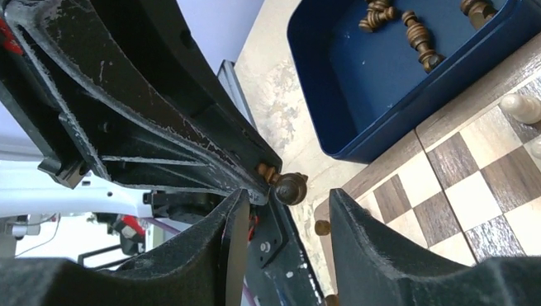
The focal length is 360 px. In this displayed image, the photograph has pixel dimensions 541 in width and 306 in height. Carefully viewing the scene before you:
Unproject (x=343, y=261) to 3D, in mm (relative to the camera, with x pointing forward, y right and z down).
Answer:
(101, 21, 31)

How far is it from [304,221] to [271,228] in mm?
59

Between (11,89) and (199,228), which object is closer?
(199,228)

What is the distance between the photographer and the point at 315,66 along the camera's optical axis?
1.261 ft

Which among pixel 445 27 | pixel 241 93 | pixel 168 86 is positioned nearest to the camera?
pixel 168 86

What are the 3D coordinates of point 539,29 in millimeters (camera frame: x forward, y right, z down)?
(202, 159, -74)

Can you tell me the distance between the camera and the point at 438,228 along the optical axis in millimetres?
241

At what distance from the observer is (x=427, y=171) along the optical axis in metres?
0.25

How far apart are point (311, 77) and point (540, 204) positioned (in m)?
0.23

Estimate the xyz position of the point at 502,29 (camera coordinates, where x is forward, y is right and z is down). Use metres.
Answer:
(0.197, 0.133, -0.071)

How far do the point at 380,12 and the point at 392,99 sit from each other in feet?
0.28

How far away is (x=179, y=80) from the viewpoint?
0.534 ft

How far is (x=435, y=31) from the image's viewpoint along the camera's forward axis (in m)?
0.29

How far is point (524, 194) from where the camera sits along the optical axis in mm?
196

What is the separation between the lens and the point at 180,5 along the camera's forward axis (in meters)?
0.59

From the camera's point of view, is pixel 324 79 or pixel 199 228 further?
pixel 324 79

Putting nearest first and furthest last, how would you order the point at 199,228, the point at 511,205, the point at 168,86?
1. the point at 199,228
2. the point at 168,86
3. the point at 511,205

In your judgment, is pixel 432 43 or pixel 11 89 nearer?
pixel 11 89

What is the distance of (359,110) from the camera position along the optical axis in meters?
0.35

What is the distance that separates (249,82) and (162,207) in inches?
10.62

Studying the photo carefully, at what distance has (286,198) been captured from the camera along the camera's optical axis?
17.1cm

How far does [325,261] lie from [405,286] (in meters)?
0.35

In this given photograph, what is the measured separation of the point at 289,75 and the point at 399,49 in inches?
7.48
